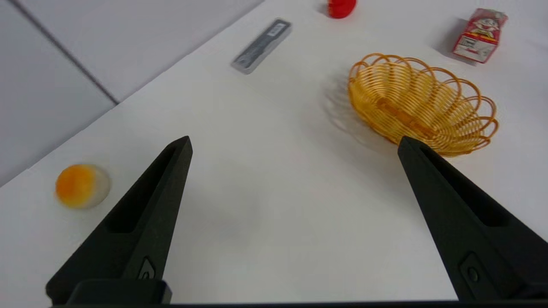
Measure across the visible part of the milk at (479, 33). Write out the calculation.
Physical size ≈ 4.9 cm
Opposite edges: (465, 26), (499, 43)
Size in pixels = √((499 - 465)² + (43 - 26)²) = 38 px
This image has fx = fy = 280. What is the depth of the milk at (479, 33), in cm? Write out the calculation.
Depth = focal length × physical size / size in pixels = 280 × 4.9 / 38 = 36.1 cm
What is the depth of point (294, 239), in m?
0.327
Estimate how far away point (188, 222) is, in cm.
35.0
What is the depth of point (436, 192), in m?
0.097
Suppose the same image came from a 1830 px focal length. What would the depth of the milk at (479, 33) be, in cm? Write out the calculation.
Depth = focal length × physical size / size in pixels = 1830 × 4.9 / 38 = 236.0 cm
